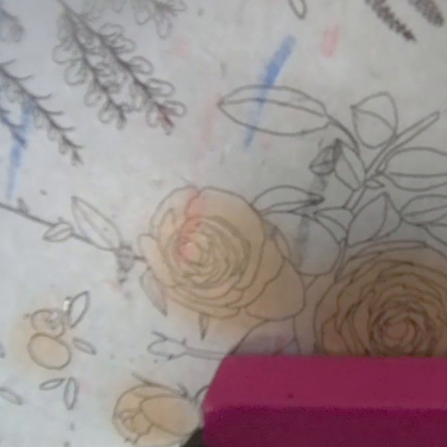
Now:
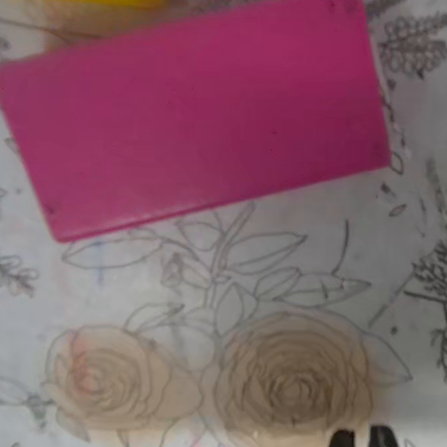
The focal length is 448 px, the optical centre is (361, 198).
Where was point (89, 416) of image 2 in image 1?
[176, 287]
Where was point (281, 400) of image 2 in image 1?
[381, 336]
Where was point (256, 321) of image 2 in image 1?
[391, 242]
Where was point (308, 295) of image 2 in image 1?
out of view
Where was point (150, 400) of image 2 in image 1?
[247, 291]
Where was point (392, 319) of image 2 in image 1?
out of view
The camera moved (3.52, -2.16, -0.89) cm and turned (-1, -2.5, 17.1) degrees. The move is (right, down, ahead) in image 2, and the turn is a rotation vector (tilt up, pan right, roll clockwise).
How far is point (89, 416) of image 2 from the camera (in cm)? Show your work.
Match in image 1: (176, 287)
Lens distortion: small, but non-square pixels can throw off triangulation
Depth by eye ≈ 10.3 cm
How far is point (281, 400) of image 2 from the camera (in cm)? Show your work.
Match in image 1: (381, 336)
Lens distortion: small, but non-square pixels can throw off triangulation
Depth by eye ≈ 10.5 cm
